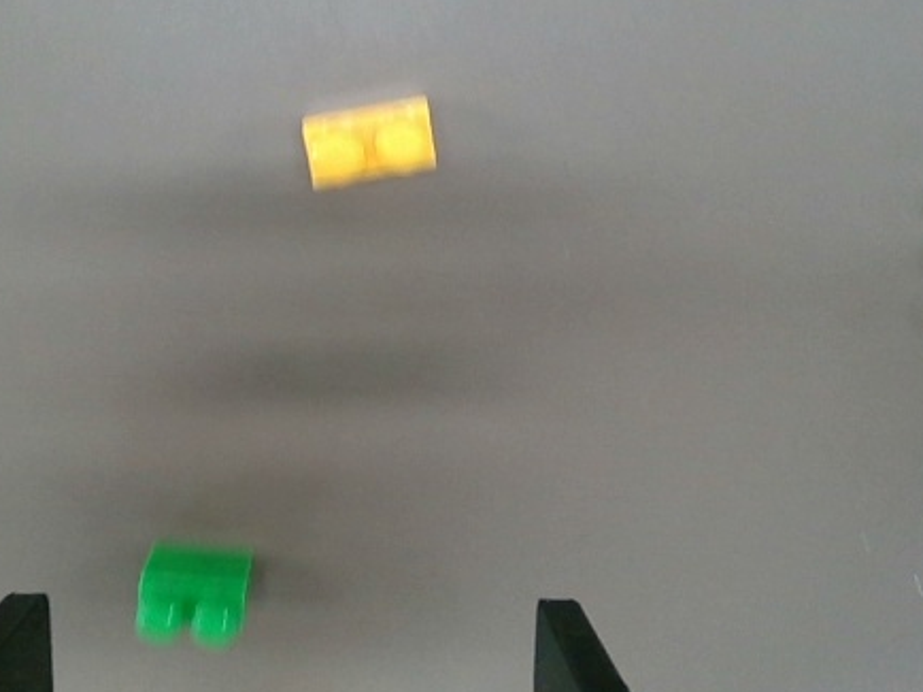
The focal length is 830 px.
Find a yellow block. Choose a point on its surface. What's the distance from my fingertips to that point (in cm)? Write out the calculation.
Where the fingertips would meet: at (297, 617), depth ≈ 16.4 cm
Yellow block: at (377, 141), depth ≈ 42.2 cm
Forward = object depth − fingertip depth = 42.2 − 16.4 = 25.8 cm
Right of the fingertips ≈ 2.5 cm
Down from the fingertips ≈ -14.6 cm
Straight-line distance = √(forward² + right² + down²) = √(25.8² + 2.5² + (-14.6)²) = 29.7 cm
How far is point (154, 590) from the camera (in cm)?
47.0
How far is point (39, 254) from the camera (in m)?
0.453
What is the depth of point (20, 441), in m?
0.486
